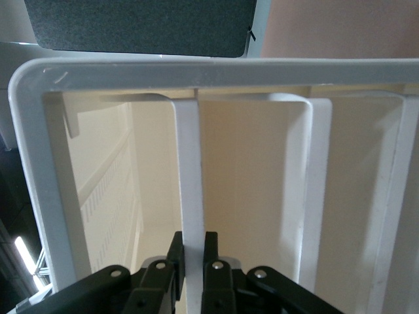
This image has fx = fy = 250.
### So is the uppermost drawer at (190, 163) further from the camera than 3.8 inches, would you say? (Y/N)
Y

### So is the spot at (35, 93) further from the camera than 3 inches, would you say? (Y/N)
Y

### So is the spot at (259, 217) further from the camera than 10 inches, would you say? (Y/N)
N

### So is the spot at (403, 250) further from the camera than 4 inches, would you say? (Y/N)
Y

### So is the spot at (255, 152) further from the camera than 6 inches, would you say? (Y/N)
Y

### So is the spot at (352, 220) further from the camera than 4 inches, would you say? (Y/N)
Y

